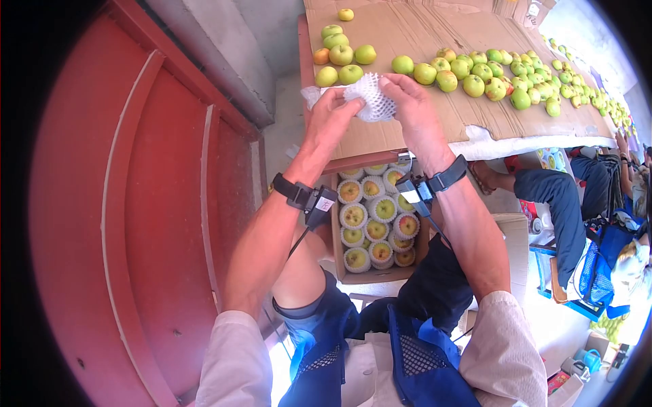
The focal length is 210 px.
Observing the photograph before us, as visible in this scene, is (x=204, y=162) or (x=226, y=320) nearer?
(x=226, y=320)

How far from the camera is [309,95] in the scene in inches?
18.04

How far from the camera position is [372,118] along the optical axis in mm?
309

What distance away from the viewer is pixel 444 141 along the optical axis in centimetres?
26.1

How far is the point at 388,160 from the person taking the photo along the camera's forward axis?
1.485 feet

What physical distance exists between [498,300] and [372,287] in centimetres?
61.8

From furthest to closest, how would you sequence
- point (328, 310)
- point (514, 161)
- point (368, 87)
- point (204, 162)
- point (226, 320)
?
point (514, 161), point (204, 162), point (328, 310), point (368, 87), point (226, 320)

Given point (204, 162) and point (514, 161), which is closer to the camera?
point (204, 162)

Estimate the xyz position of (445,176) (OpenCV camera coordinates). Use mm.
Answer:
(142, -49, 269)

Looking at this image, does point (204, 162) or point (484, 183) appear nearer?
point (204, 162)

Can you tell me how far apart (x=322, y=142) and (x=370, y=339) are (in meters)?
0.40

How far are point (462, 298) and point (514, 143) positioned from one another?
42.8cm

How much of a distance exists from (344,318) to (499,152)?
55.7cm

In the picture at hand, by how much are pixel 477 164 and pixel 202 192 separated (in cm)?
103.7

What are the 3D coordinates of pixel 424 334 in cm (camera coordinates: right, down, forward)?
(13.3, 21.0, 28.8)

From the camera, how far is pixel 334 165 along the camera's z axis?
1.478 ft

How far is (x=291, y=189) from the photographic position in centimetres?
28.3

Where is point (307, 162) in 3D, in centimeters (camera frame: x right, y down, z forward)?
(-5.3, -6.6, 27.9)

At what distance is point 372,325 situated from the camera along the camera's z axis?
476mm

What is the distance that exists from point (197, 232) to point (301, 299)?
330mm

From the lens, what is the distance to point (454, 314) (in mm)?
359

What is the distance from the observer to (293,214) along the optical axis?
0.30m

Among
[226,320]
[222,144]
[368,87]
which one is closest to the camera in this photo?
[226,320]
